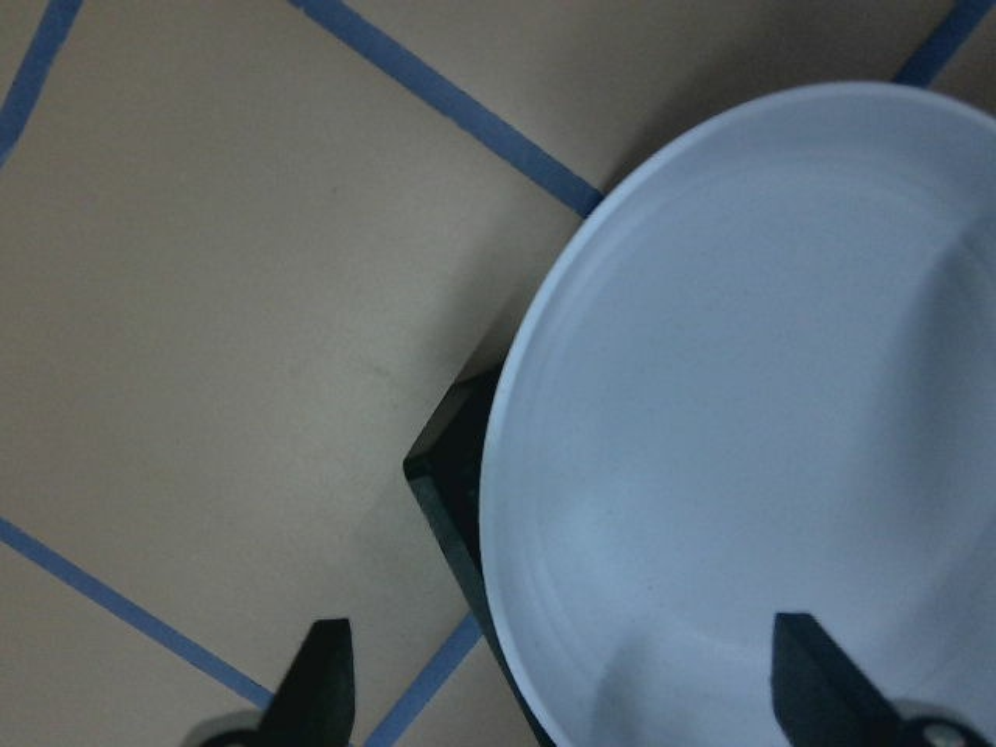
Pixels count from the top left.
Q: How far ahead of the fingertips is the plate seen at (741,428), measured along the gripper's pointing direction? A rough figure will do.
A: 0.06 m
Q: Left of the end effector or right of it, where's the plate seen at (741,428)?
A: Right
